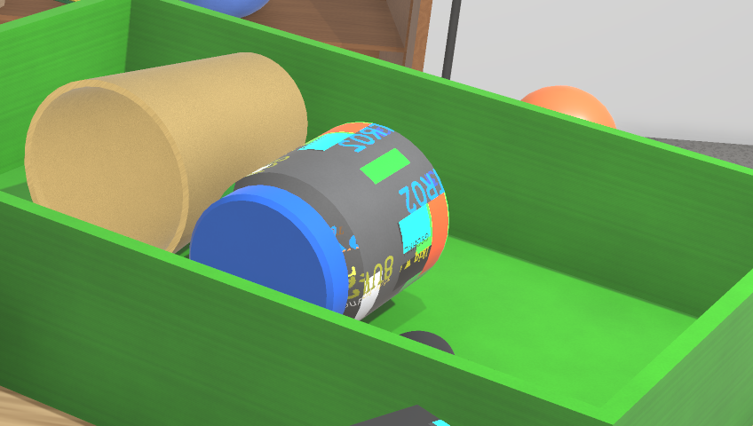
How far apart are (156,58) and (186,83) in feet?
0.492

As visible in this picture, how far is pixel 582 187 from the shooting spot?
2.850 feet

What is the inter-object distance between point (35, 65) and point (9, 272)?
0.222 metres

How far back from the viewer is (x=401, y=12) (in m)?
2.672

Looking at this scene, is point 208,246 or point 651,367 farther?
point 208,246

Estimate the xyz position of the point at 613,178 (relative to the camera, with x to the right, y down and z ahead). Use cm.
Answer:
(10.6, -1.5, 86.0)

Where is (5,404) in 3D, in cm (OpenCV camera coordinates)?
(-13.9, 7.2, 71.7)

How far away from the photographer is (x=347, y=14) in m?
2.739

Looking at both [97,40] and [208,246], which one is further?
[97,40]

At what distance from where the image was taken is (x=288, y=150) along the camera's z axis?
877 mm

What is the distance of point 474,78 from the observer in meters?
3.614

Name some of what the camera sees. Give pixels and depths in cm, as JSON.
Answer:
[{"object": "jar", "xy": [331, 221], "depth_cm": 74.7}]

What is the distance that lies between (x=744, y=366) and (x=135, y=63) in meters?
0.383

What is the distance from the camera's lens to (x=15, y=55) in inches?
35.26

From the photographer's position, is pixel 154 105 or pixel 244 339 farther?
pixel 154 105

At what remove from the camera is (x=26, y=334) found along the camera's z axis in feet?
2.347

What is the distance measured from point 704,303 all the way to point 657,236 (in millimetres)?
36

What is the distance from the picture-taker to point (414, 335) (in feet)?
2.401
